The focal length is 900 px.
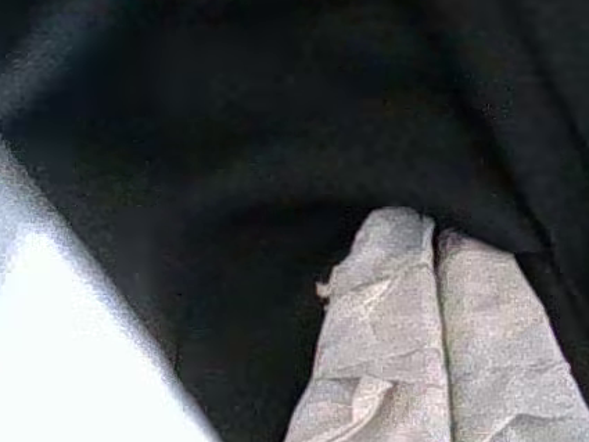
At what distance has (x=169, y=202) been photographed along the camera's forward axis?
0.14 meters

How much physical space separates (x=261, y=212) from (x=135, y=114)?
0.085ft

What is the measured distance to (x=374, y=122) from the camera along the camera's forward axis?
0.450 ft

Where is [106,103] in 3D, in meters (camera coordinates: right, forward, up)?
(-0.030, 0.145, 0.018)

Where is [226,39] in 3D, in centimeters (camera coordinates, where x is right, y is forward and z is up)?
(-1.0, 14.0, 2.8)

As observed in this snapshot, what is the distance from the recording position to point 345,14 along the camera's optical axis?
137 mm

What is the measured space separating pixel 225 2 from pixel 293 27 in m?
0.01

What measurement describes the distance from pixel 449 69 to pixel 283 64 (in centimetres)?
2.5

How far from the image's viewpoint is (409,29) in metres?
0.14

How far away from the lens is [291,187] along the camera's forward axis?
0.454 feet

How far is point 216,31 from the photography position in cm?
14.0

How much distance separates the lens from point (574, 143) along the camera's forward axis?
0.456 feet

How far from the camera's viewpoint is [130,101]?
145mm

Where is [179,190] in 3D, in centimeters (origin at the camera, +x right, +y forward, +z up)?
(-1.8, 14.4, 0.5)

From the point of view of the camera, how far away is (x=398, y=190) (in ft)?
0.44
